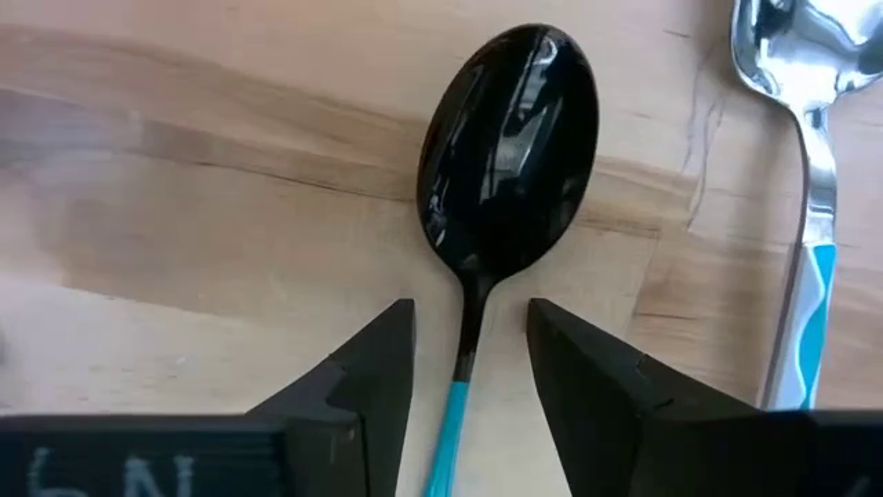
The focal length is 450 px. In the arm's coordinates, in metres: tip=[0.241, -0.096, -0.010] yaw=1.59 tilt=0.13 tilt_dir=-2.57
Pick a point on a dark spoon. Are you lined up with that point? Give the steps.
Dark spoon: pixel (511, 138)
Going straight down, the gripper lands at: (482, 320)
Error right in the image: about 0.003 m
Error up in the image: about 0.043 m
Image right, in the arm's axes = (cos(yaw), sin(yaw)) = (cos(1.59), sin(1.59)) = (-0.019, 1.000)
Image up, in the arm's axes = (-sin(yaw), cos(yaw)) = (-1.000, -0.019)
Move = error right * image right + error up * image up = 0.003 * (-0.019, 1.000) + 0.043 * (-1.000, -0.019) = (-0.043, 0.002) m
New position = tip + move = (0.241, -0.096) + (-0.043, 0.002) = (0.198, -0.094) m
Length of the move = sqrt((-0.043)^2 + 0.002^2) = 0.043 m
Lined up (within 0.02 m)? 0.043 >= 0.02, so no
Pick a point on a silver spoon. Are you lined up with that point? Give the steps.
Silver spoon: pixel (809, 207)
Going straight down, the gripper lands at: (482, 320)
Error right in the image: about 0.071 m
Error up in the image: about 0.030 m
Image right, in the arm's axes = (cos(yaw), sin(yaw)) = (cos(1.59), sin(1.59)) = (-0.019, 1.000)
Image up, in the arm's axes = (-sin(yaw), cos(yaw)) = (-1.000, -0.019)
Move = error right * image right + error up * image up = 0.071 * (-0.019, 1.000) + 0.030 * (-1.000, -0.019) = (-0.031, 0.070) m
New position = tip + move = (0.241, -0.096) + (-0.031, 0.070) = (0.210, -0.026) m
Length of the move = sqrt((-0.031)^2 + 0.070^2) = 0.077 m
Lined up (within 0.02 m)? 0.077 >= 0.02, so no
